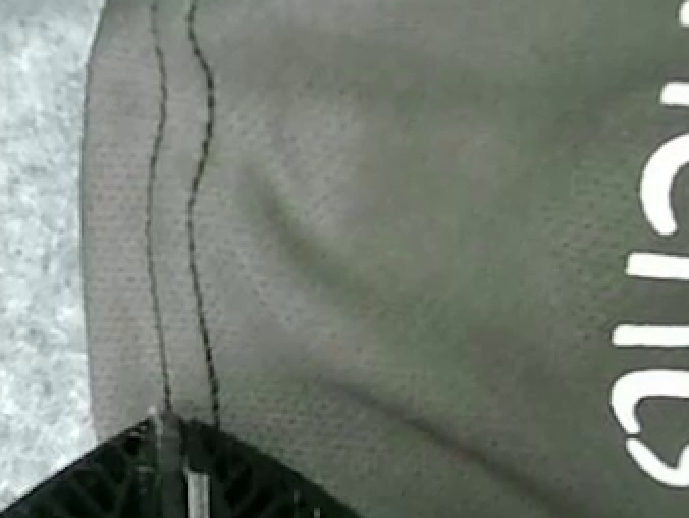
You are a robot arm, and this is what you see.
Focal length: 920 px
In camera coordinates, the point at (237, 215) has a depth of 12.8 cm.
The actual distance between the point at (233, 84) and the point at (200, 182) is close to 1.4 cm.
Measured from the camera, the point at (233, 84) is 12.8 cm away.
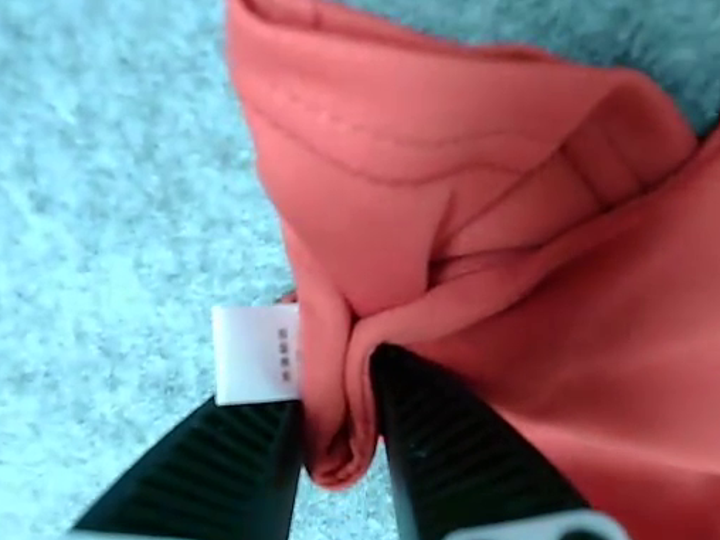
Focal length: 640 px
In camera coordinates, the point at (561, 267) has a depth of 12.5 cm.
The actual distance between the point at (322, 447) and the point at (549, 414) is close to 4.7 cm.
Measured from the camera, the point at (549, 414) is 13.4 cm away.
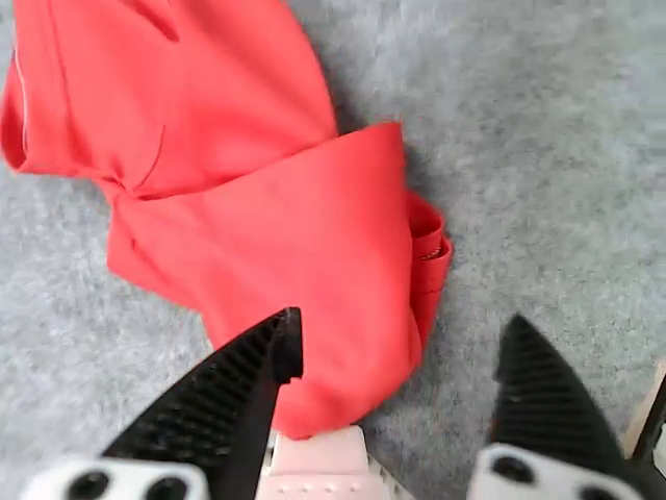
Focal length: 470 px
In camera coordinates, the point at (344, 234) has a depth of 18.5 cm.
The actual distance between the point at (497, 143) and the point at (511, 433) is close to 18.8 cm.
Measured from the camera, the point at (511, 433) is 8.3 cm away.
